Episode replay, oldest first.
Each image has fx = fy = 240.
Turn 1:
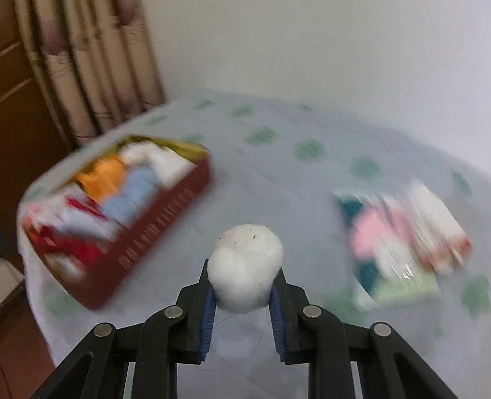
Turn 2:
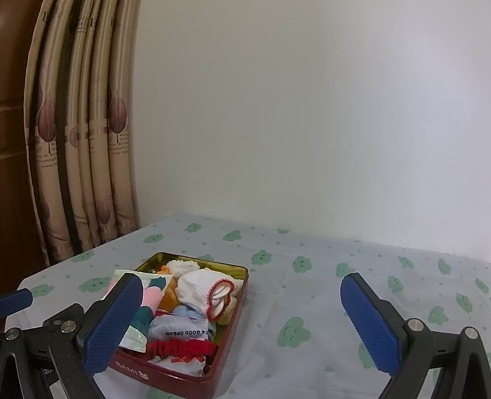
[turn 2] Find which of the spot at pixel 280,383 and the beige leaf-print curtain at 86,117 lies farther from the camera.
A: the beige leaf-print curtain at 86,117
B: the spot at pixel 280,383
A

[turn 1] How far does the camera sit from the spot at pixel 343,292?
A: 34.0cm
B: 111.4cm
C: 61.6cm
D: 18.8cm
D

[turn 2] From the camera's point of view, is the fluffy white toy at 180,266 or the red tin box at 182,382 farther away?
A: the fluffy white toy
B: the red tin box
A

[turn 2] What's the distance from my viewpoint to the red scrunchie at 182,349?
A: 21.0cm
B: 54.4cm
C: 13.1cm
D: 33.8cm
A

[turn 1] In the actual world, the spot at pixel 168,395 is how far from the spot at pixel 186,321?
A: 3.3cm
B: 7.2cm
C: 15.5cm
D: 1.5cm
A

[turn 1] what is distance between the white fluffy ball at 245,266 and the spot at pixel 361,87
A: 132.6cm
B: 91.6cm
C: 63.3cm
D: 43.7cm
D

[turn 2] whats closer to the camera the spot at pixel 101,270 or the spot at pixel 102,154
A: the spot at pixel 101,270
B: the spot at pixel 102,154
A

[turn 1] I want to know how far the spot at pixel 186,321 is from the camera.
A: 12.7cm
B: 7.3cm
B

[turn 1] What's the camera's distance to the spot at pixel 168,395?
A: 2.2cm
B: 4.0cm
B

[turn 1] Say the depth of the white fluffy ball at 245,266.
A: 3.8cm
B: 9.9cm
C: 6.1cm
B

